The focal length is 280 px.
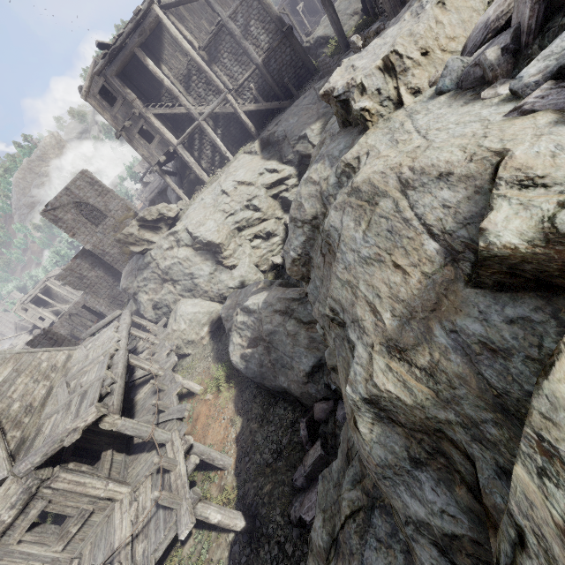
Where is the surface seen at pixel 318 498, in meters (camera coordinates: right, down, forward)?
(0.70, 4.20, 5.49)

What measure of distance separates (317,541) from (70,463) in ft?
27.6

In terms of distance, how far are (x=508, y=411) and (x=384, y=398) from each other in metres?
0.91

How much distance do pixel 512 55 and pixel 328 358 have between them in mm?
4404

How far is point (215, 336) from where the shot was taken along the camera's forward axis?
55.1ft

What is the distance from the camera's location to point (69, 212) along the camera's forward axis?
27.7m

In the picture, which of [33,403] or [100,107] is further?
[100,107]

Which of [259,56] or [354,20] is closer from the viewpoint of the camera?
[259,56]

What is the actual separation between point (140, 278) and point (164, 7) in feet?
54.5

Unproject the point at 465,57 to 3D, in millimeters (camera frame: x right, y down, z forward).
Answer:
(2015, -2471, 3107)

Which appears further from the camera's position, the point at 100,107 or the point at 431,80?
the point at 100,107

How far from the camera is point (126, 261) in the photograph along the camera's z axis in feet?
101

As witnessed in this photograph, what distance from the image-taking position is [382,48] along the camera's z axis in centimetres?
442

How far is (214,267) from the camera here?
669 inches

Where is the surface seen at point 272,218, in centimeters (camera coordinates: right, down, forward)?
(-60, -377, 1662)

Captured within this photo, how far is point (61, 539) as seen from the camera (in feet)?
27.1

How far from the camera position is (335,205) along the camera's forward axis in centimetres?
369

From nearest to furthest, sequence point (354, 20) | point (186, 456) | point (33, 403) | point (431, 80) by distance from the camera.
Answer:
point (431, 80), point (33, 403), point (186, 456), point (354, 20)

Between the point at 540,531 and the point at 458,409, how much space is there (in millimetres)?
950

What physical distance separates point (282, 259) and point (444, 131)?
44.3ft

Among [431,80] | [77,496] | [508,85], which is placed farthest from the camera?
[77,496]

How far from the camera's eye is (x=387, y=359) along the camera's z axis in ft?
8.04

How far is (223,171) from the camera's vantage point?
62.1 feet
